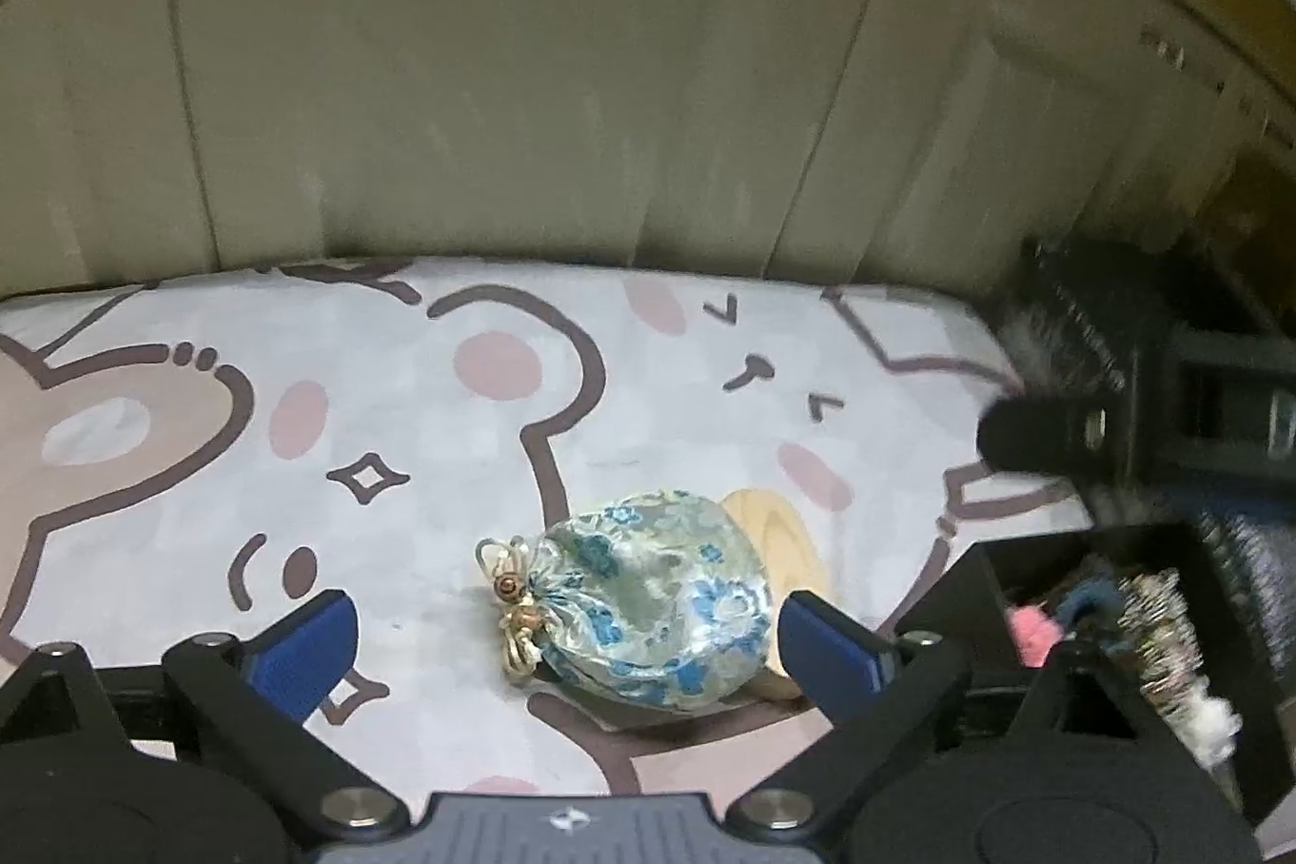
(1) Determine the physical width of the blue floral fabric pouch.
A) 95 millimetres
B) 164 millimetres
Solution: A
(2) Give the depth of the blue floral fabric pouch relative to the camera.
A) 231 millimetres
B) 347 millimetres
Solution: A
